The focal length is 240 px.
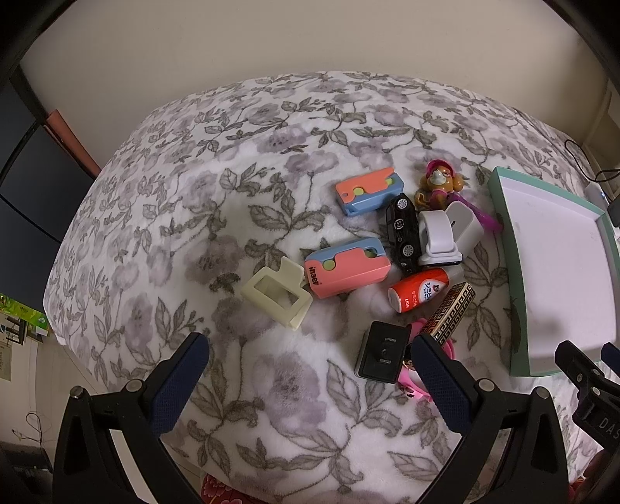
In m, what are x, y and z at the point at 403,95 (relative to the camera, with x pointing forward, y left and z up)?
(0.317, -0.167, 0.303)

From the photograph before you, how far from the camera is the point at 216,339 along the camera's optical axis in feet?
0.677

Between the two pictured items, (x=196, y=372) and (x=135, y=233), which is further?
(x=135, y=233)

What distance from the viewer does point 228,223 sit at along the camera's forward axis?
0.847 ft

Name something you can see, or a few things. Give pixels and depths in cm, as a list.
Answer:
- red bottle [420,290]: 17.3 cm
- black toy car [403,232]: 18.8 cm
- black plug [384,351]: 13.4 cm
- cream hair clip [276,295]: 20.1 cm
- gold-patterned box [453,310]: 15.0 cm
- white charger [445,237]: 14.7 cm

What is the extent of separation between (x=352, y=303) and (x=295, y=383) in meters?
0.084

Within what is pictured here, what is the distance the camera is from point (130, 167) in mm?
386

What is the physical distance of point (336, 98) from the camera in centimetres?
33.4

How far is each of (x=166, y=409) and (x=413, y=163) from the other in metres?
0.314

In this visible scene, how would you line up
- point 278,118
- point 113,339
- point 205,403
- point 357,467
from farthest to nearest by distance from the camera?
1. point 278,118
2. point 113,339
3. point 205,403
4. point 357,467

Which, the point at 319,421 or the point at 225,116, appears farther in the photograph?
the point at 225,116

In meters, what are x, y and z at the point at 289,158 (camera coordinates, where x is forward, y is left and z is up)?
(0.282, 0.025, 0.138)

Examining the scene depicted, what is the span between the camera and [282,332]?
0.657 ft

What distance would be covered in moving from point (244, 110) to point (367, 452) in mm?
526

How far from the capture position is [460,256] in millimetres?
152

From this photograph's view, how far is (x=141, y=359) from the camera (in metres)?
0.209

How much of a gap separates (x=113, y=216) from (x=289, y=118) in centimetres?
36.2

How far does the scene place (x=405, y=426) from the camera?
150mm
